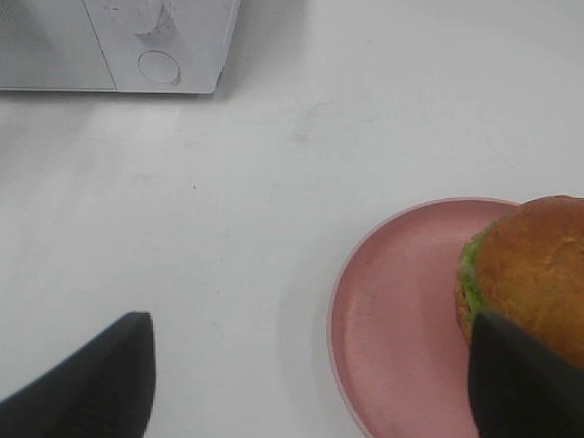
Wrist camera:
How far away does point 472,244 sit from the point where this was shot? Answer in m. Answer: Looks like 0.358 metres.
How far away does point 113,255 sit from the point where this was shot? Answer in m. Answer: Looks like 0.430 metres.
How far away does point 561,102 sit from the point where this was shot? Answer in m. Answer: Looks like 0.510 metres.
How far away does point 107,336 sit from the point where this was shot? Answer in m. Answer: Looks like 0.103 metres.
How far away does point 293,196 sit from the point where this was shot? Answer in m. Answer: Looks like 0.455 metres.
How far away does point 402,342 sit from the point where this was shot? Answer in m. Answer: Looks like 0.363 metres.
